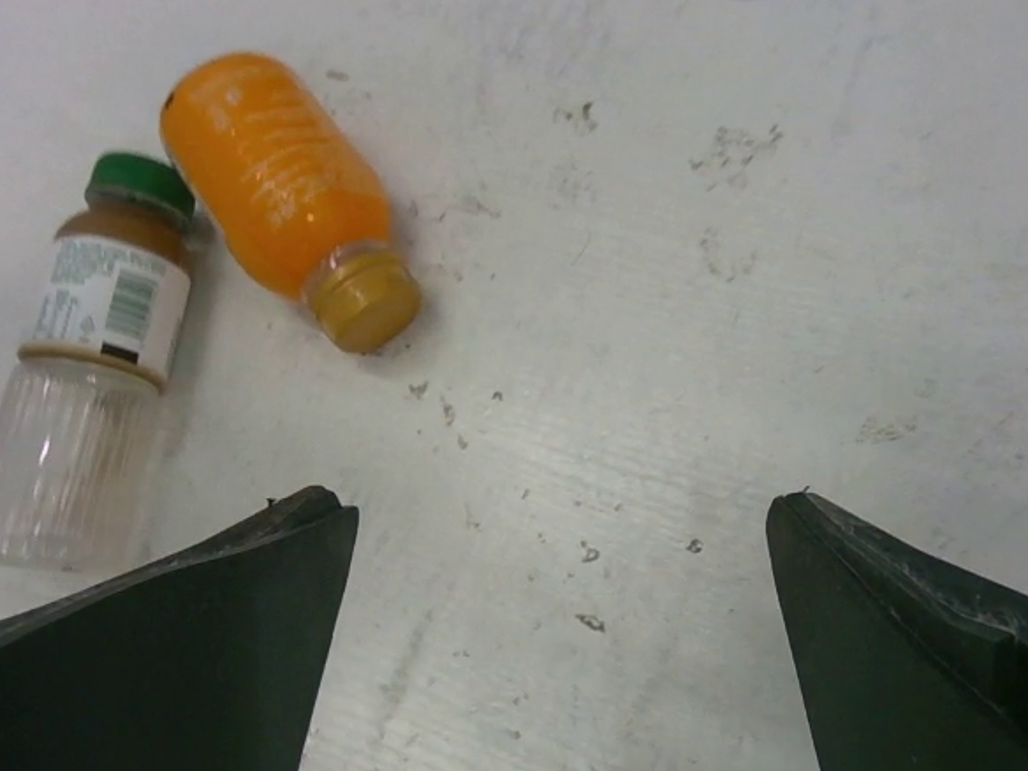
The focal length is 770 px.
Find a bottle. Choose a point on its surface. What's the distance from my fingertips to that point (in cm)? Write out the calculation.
Where the fingertips would meet: pixel (558, 504), depth ≈ 14.9 cm
Bottle: pixel (280, 178), depth ≈ 27.6 cm
Forward = object depth - fingertip depth = 27.6 - 14.9 = 12.7 cm
Right of the fingertips ≈ -10.3 cm
Down from the fingertips ≈ -10.3 cm
Distance = sqrt(forward^2 + right^2 + down^2) = sqrt(12.7^2 + (-10.3)^2 + (-10.3)^2) = 19.3 cm
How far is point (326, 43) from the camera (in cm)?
36.7
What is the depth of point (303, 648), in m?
0.12
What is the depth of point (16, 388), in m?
0.29
